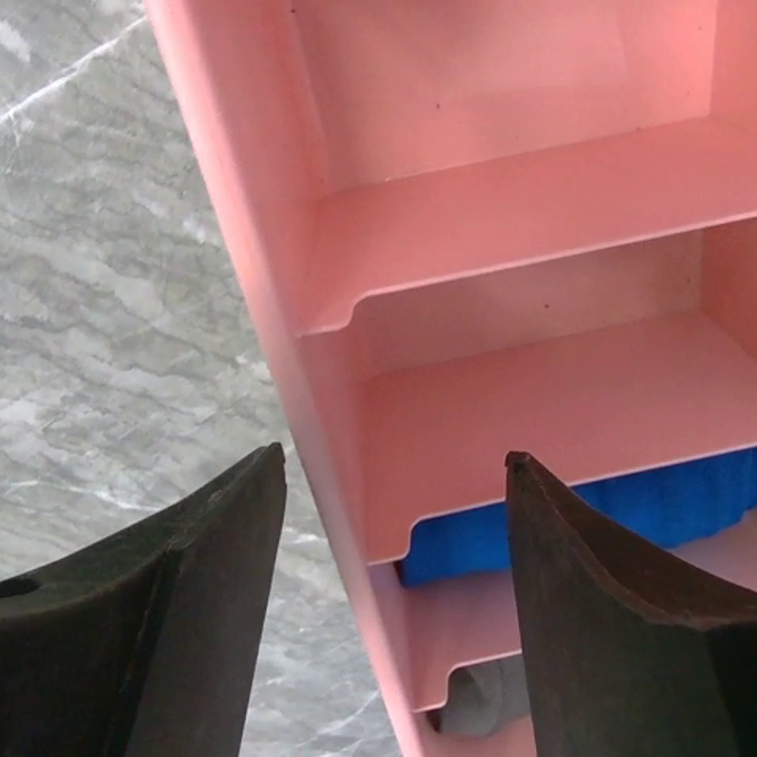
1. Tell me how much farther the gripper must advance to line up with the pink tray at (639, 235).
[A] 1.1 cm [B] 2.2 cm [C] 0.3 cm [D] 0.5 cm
[B] 2.2 cm
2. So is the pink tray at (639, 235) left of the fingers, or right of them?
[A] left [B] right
[B] right
